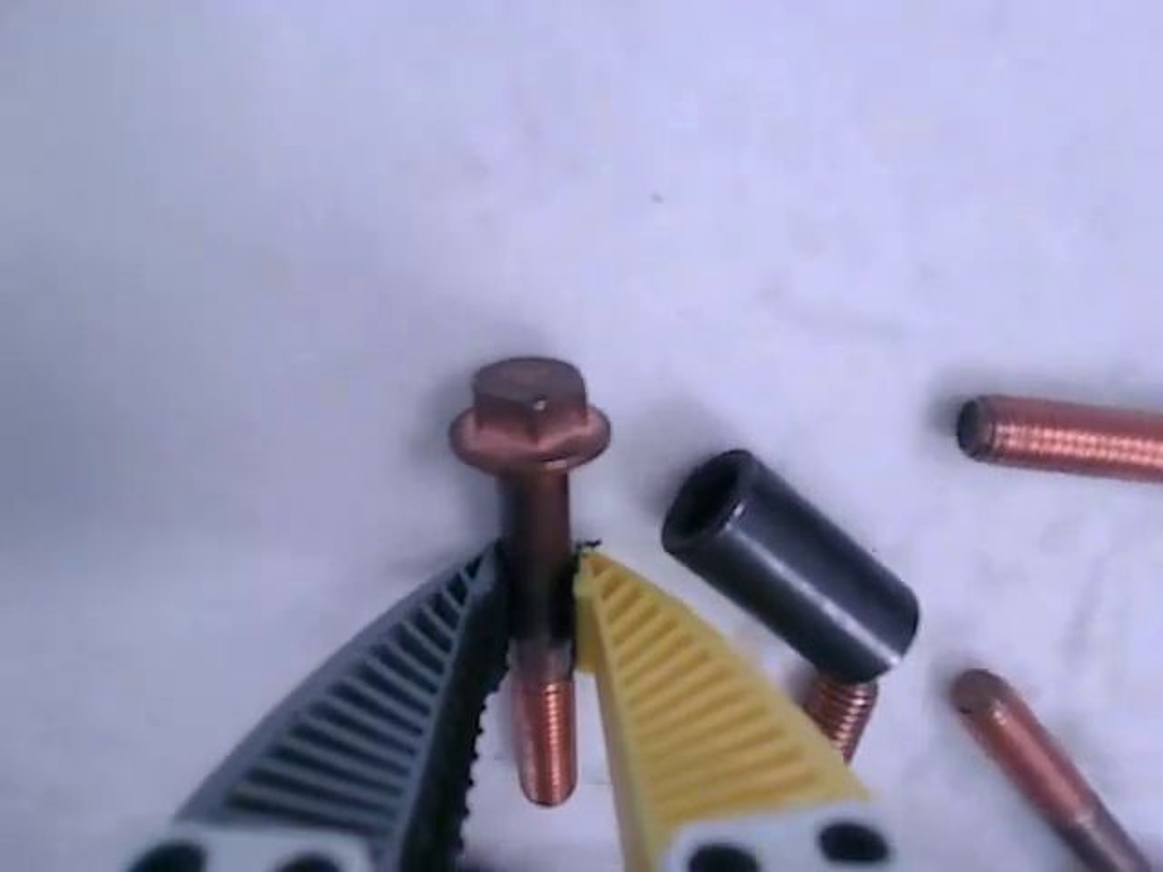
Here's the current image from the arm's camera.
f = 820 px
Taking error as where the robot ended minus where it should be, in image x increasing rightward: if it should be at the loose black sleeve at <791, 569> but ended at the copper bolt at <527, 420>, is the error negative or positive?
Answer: negative
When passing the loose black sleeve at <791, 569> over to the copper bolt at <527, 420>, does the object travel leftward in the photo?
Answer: yes
